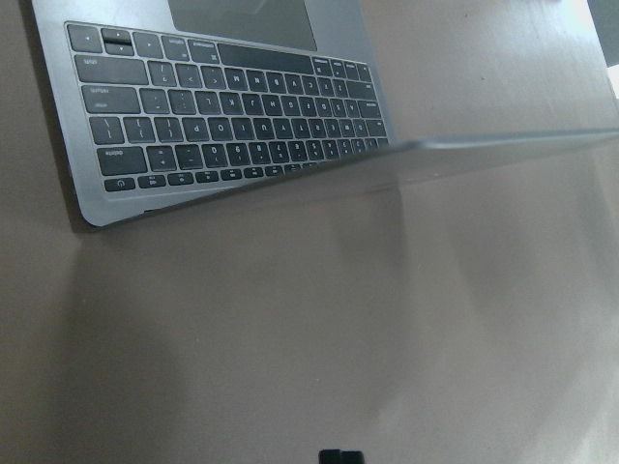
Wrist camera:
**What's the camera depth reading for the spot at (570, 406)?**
Approximately 0.617 m

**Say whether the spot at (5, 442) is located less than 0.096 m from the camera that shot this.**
No

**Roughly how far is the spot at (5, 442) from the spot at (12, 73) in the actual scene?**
Approximately 0.186 m

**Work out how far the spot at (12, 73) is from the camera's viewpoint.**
Approximately 0.239 m

